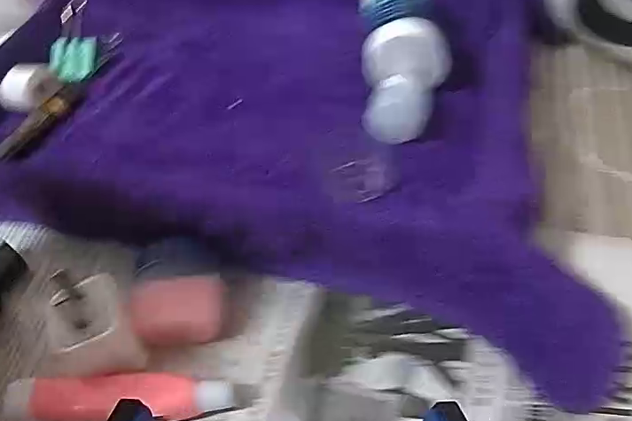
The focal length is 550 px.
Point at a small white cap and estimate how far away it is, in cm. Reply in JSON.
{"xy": [397, 114], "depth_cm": 21.8}
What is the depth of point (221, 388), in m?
0.173
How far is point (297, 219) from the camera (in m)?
0.174
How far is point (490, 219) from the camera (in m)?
0.153
